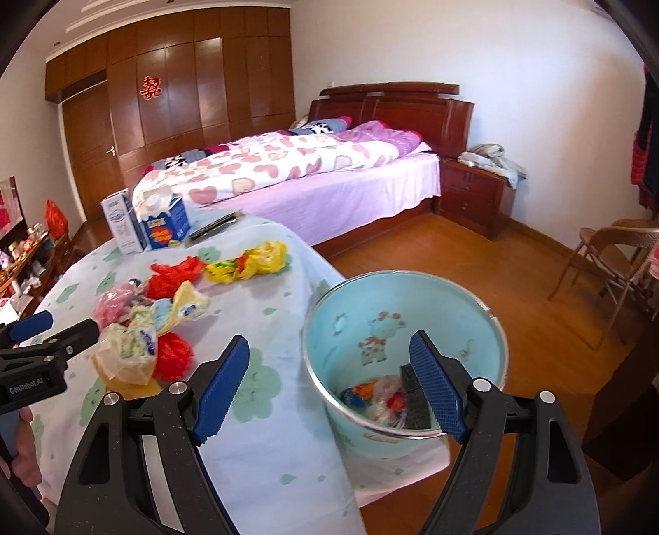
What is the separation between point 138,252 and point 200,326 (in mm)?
309

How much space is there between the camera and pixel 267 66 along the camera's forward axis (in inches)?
107.42

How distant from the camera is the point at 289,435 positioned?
7.08 inches

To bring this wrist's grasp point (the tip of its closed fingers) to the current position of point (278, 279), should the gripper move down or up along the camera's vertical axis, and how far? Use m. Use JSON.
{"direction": "up", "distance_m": 0.026}

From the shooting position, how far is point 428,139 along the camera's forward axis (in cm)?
170.3

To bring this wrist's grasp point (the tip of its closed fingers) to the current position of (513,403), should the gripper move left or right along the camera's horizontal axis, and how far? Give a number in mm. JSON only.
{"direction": "right", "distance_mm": 62}

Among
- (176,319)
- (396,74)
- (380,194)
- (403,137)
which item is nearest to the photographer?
(176,319)

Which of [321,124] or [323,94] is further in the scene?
[323,94]

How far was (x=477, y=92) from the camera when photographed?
1.373 m

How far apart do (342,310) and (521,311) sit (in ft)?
3.877

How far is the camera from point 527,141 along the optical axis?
1249 mm

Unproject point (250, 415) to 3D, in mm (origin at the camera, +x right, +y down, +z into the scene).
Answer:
(-60, 116, 174)

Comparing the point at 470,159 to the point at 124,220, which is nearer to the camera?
the point at 124,220

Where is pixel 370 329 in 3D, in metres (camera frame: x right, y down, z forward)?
(0.067, 0.089, 0.374)

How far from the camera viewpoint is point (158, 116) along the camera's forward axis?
2261 millimetres

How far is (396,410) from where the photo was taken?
0.345 metres

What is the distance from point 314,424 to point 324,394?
0.138 ft

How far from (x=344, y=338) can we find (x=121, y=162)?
3583mm

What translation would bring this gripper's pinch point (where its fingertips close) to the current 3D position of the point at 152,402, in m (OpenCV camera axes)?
(-0.058, 0.007, -0.068)

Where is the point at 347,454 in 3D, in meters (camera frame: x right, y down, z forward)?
(0.032, 0.280, 0.311)

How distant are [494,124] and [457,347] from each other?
1.995 meters

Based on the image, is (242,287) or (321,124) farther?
(321,124)

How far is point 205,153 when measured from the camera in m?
1.631

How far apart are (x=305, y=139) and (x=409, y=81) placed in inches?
47.76

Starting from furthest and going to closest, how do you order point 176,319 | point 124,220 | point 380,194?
point 380,194
point 124,220
point 176,319

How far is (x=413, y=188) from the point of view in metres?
1.583

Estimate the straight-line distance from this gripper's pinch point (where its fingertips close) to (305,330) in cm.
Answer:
12.5
